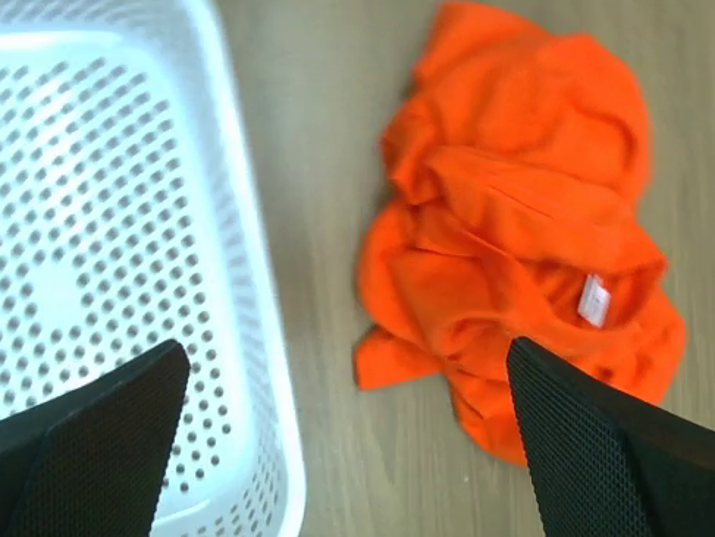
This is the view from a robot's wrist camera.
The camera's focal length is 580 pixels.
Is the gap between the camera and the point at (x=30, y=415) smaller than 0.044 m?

No

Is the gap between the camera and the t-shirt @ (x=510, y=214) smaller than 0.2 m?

No

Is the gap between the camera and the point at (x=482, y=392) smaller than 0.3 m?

No

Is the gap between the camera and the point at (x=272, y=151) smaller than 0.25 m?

No

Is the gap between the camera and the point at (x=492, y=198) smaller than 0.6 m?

Yes

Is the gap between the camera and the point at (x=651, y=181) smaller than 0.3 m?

No

